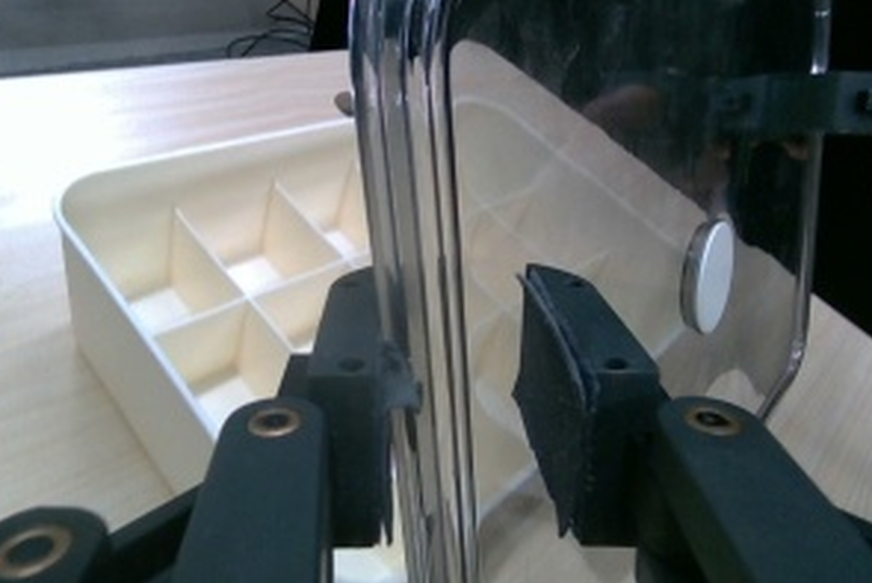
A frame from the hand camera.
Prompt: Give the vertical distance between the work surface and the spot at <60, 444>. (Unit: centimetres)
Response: 0.0 centimetres

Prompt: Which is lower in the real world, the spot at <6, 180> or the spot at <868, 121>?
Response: the spot at <6, 180>

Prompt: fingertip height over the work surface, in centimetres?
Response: 18.1 centimetres

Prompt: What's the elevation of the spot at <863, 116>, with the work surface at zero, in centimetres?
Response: 19.2 centimetres

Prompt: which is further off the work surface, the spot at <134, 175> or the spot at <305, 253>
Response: the spot at <134, 175>

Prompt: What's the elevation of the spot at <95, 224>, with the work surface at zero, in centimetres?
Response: 5.3 centimetres

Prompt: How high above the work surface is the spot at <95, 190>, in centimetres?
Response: 7.1 centimetres

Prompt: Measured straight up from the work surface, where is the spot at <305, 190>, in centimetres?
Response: 4.2 centimetres

